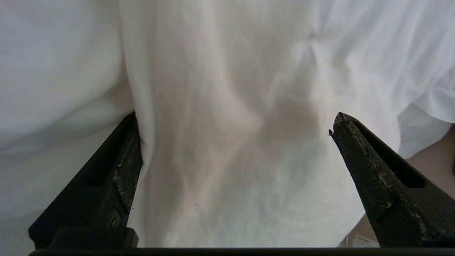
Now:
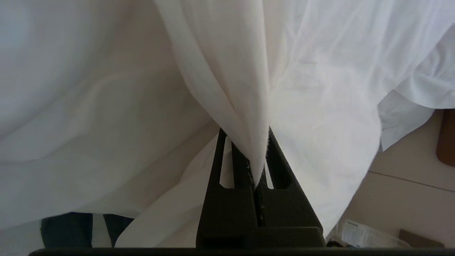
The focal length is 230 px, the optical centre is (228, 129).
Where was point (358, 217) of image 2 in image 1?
[369, 233]
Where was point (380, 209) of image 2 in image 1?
hidden
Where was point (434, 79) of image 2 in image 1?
[452, 93]
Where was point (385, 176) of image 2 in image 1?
hidden
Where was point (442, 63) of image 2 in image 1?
out of view
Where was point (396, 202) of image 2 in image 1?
hidden
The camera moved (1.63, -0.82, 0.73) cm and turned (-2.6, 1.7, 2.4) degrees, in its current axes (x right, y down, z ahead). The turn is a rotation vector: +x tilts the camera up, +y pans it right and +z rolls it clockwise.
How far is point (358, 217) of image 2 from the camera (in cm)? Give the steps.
Same point in image 1: (369, 233)
Lens distortion: small
With the camera's turn undone = (369, 233) rotated by (2.6, -1.7, -2.4) degrees = (361, 213)
Shift in y = 213 − 217 = -4 px, too small to triangulate
Estimated depth ≈ 76.3 cm
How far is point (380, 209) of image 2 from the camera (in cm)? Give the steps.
Same point in image 1: hidden, so can't triangulate
Estimated depth ≈ 74.3 cm
